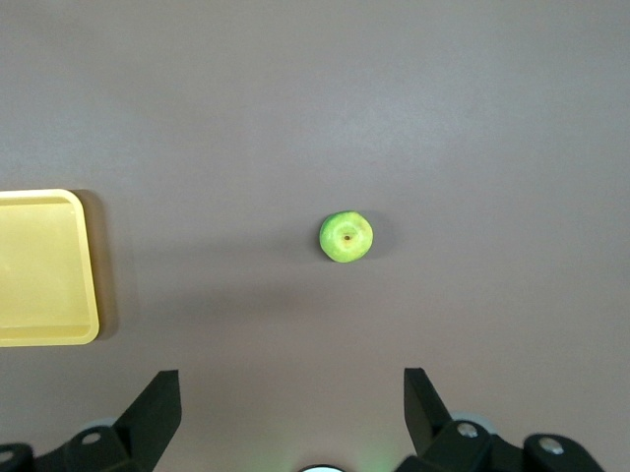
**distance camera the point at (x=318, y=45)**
around 58 centimeters

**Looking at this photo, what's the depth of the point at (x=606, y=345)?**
around 64 centimeters

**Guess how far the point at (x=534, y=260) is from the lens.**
around 62 centimeters

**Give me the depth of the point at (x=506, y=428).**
around 67 centimeters

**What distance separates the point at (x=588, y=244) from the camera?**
around 61 centimeters

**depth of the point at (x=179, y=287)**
around 65 centimeters

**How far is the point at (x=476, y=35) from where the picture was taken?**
around 57 centimeters

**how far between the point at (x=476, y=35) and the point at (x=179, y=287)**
around 62 centimeters

